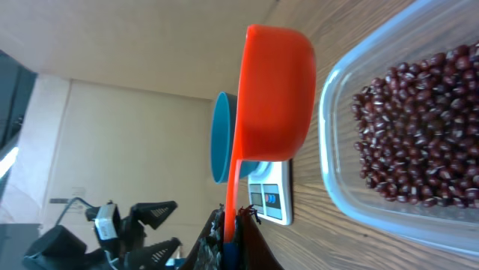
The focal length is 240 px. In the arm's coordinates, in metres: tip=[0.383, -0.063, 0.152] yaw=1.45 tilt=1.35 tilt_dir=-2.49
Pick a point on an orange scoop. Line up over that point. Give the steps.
Orange scoop: pixel (278, 66)
Spot straight below the gripper: (407, 223)
Offset right in the image ≈ 0.024 m (measured in the arm's xy plane; from this camera angle, the point appears left of the landing spot)
Offset up in the image ≈ 0.057 m
Image right, in the arm's axes = (cos(yaw), sin(yaw)) = (cos(1.45), sin(1.45)) = (0.121, 0.993)
Image up, in the arm's axes = (-sin(yaw), cos(yaw)) = (-0.993, 0.121)
Move = offset right × image right + offset up × image up = 0.024 × (0.121, 0.993) + 0.057 × (-0.993, 0.121) = (-0.054, 0.031) m
Target = tip + move = (0.383, -0.063) + (-0.054, 0.031) = (0.329, -0.032) m
Distance to move = √((-0.054)² + 0.031²) = 0.062 m
Lined up before the move (within 0.02 m)? 0.062 ≥ 0.02, so no
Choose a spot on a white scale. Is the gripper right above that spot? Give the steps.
White scale: pixel (268, 180)
Spot straight below the gripper: (407, 223)
Offset right in the image ≈ -0.287 m
Offset up in the image ≈ 0.068 m
Image right, in the arm's axes = (cos(yaw), sin(yaw)) = (cos(1.45), sin(1.45)) = (0.121, 0.993)
Image up, in the arm's axes = (-sin(yaw), cos(yaw)) = (-0.993, 0.121)
Move = offset right × image right + offset up × image up = -0.287 × (0.121, 0.993) + 0.068 × (-0.993, 0.121) = (-0.102, -0.277) m
Target = tip + move = (0.383, -0.063) + (-0.102, -0.277) = (0.281, -0.340) m
Distance to move = √((-0.102)² + (-0.277)²) = 0.295 m
Lined up (within 0.02 m)? 0.295 ≥ 0.02, so no
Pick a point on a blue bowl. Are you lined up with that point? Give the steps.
Blue bowl: pixel (223, 124)
Spot straight below the gripper: (407, 223)
Offset right in the image ≈ -0.370 m
Offset up in the image ≈ 0.196 m
Image right, in the arm's axes = (cos(yaw), sin(yaw)) = (cos(1.45), sin(1.45)) = (0.121, 0.993)
Image up, in the arm's axes = (-sin(yaw), cos(yaw)) = (-0.993, 0.121)
Move = offset right × image right + offset up × image up = -0.370 × (0.121, 0.993) + 0.196 × (-0.993, 0.121) = (-0.239, -0.344) m
Target = tip + move = (0.383, -0.063) + (-0.239, -0.344) = (0.144, -0.407) m
Distance to move = √((-0.239)² + (-0.344)²) = 0.419 m
Lined up (within 0.02 m)? 0.419 ≥ 0.02, so no
